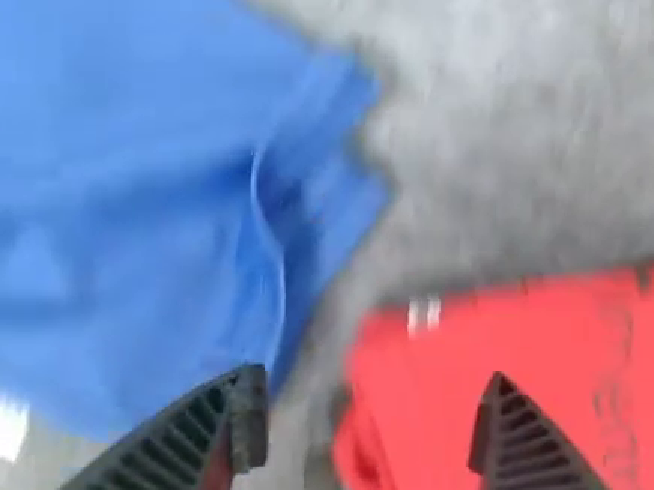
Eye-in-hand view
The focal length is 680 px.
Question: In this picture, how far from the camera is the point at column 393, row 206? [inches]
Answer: Around 9.5 inches.

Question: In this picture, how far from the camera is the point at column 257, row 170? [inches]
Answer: Around 9.0 inches.

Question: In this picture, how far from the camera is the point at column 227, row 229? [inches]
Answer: Around 9.2 inches.

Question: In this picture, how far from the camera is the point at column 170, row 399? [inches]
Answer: Around 9.4 inches.

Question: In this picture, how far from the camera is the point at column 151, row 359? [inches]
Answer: Around 9.3 inches.

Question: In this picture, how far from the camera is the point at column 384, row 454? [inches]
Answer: Around 7.3 inches.

